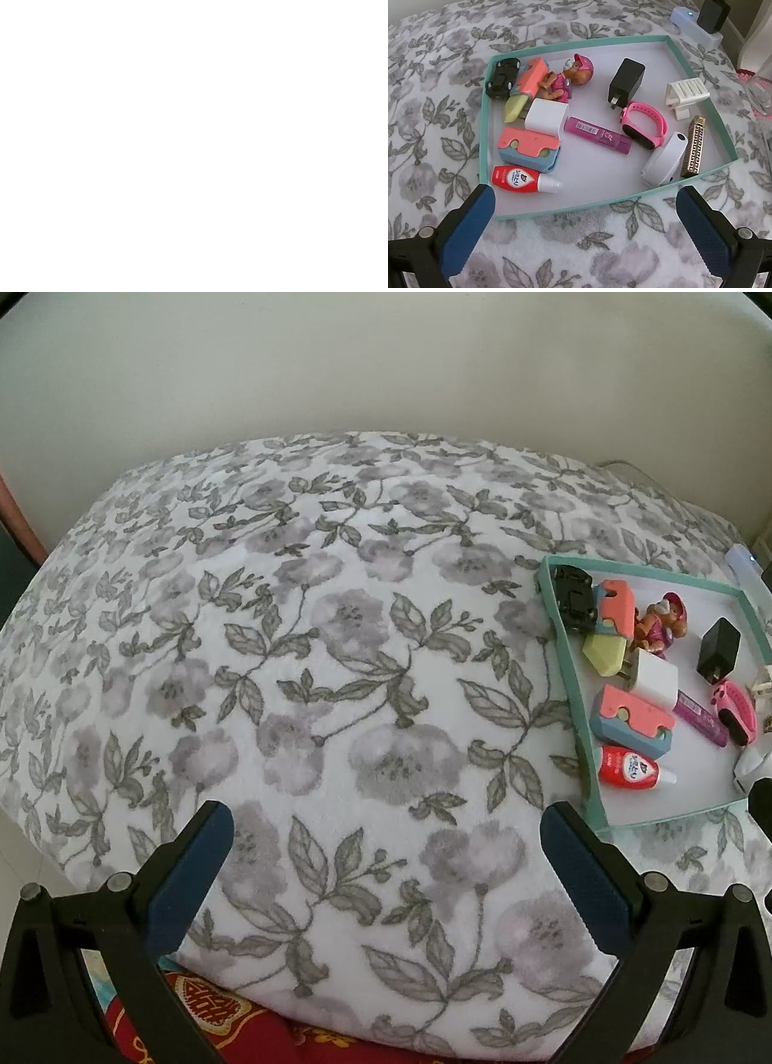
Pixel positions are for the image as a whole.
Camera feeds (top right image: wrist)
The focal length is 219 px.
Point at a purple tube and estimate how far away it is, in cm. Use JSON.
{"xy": [598, 136], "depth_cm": 25.0}
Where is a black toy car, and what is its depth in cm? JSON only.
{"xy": [502, 78], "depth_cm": 27.7}
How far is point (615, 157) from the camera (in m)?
0.248
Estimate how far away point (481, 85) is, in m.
0.312
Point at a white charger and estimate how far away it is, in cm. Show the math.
Position in the image: (546, 118)
Endpoints: (541, 132), (550, 100)
Span in the image = √((550 − 541)² + (132 − 100)²) = 33 px
Real span ≈ 4.0 cm
Depth = focal length × real span / span in the image = 219 × 4.0 / 33 = 26.5 cm
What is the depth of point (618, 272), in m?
0.182
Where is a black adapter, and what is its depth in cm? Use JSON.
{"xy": [715, 14], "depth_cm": 31.1}
